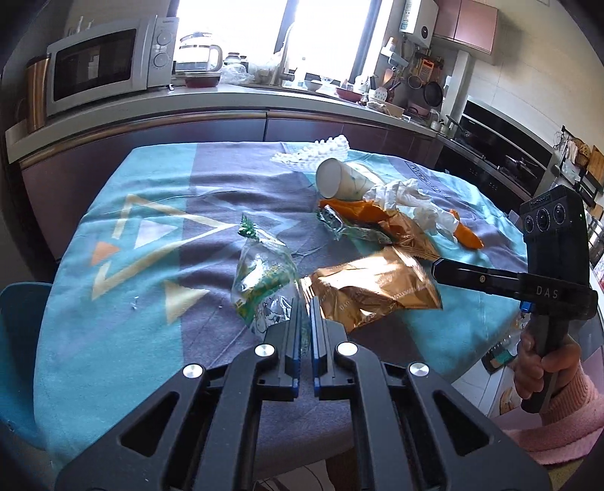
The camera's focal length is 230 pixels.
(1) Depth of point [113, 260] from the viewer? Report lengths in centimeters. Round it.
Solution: Somewhere near 15 centimeters.
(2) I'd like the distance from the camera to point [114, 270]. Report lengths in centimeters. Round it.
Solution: It's 14 centimeters away.
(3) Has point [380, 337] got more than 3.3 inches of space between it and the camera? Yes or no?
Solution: Yes
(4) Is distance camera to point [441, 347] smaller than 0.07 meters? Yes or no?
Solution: No
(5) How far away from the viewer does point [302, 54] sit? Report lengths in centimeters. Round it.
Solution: 99 centimeters.
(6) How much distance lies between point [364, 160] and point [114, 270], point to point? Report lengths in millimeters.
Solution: I get 487 millimeters.
